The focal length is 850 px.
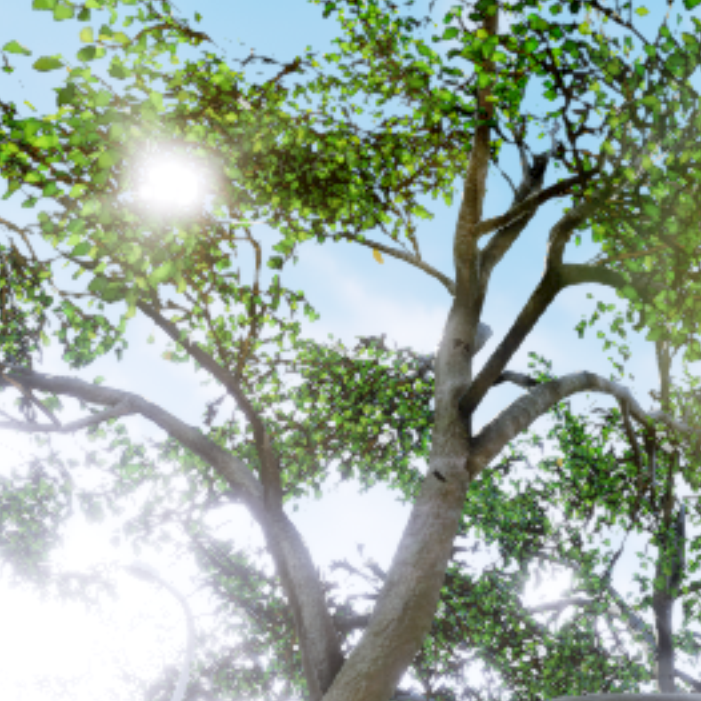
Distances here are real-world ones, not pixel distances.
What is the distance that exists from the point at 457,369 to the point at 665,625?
973 centimetres

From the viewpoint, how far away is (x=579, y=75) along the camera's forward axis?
6811 mm

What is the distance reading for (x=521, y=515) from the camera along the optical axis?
16.3 meters

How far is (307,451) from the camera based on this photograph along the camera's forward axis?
1027 centimetres

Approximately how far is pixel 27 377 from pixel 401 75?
208 inches

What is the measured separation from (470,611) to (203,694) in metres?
28.2

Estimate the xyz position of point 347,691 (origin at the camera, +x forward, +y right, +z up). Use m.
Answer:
(6.06, 0.06, -2.15)

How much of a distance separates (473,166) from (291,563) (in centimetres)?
419

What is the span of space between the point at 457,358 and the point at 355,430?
7.79 feet

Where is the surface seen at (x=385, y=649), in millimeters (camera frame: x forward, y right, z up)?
(6187, 300, -1947)

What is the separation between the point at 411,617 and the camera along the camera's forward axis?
20.7ft

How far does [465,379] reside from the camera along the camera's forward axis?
7.95 m

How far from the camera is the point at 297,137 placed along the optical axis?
9931 millimetres

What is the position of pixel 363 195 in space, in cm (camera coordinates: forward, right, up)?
(1118, 22, 207)

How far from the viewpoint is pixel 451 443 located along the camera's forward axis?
23.6 ft

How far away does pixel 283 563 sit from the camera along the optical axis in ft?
24.3

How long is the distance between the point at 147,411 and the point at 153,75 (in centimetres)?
473

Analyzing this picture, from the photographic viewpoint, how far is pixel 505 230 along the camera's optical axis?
9.07 meters
